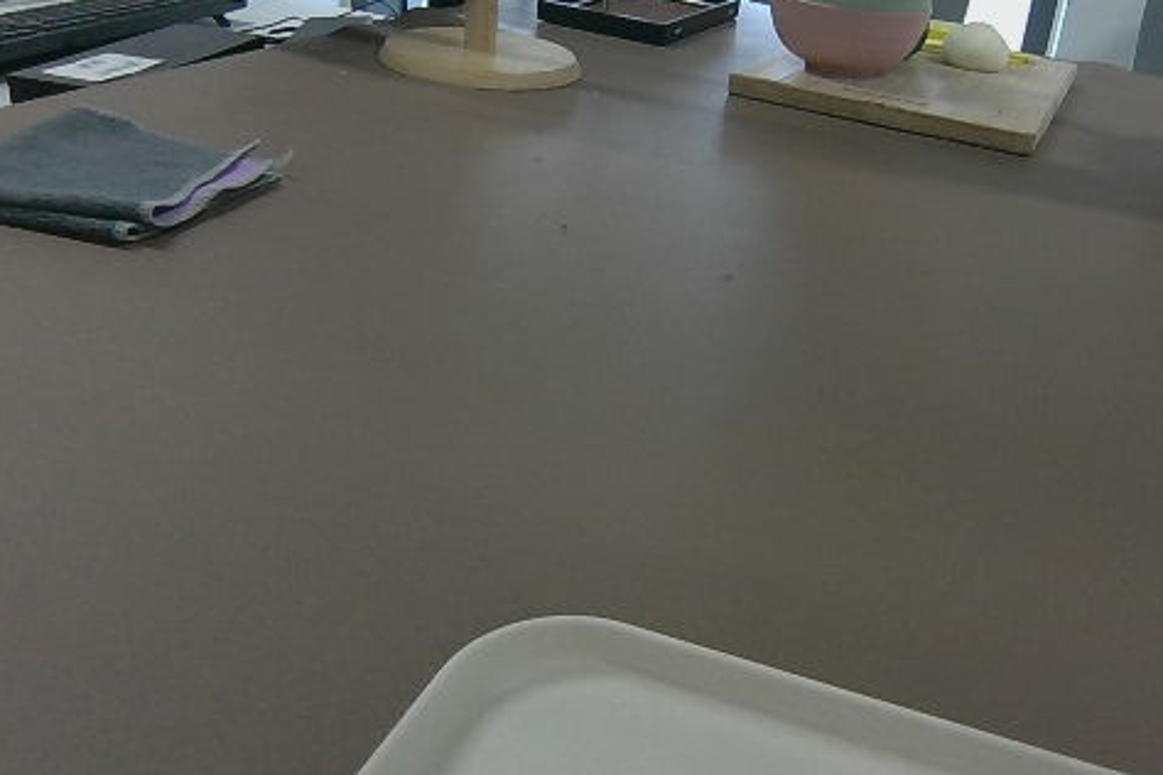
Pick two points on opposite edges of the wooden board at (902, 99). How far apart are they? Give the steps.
Real size ≈ 26.1 cm
Edge pixels: (731, 92), (1057, 106)
Apparent size = √((1057 - 731)² + (106 - 92)²) = 326 px
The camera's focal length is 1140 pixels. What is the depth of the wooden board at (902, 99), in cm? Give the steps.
Distance = focal length × real size / apparent size = 1140 × 26.1 / 326 = 91.3 cm
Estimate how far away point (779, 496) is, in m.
0.38
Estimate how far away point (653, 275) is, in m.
0.54
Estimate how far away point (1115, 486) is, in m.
0.41
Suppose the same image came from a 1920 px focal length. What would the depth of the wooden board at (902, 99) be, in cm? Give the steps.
Distance = focal length × real size / apparent size = 1920 × 26.1 / 326 = 153.7 cm
